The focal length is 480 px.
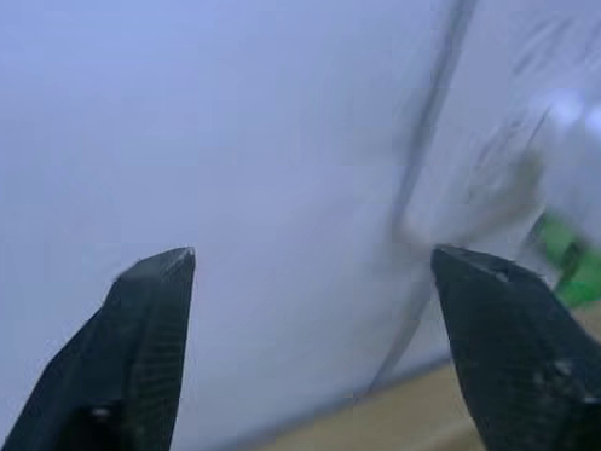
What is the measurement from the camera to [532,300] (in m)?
0.073

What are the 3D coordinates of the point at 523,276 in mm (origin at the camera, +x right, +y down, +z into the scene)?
(37, 9, 82)

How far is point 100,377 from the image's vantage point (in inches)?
2.34

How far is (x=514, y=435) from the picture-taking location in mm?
69

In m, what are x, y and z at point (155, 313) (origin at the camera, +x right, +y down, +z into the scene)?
(-0.022, 0.013, 0.070)

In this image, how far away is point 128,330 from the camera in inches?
2.57

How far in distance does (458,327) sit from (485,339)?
0.011 m

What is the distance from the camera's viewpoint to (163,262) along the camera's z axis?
8.6 cm

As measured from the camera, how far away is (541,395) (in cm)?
6.4

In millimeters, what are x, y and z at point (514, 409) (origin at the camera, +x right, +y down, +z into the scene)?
(30, 26, 68)

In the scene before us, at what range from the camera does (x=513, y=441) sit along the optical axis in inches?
2.72

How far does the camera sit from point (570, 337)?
0.221ft

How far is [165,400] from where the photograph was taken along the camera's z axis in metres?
0.070
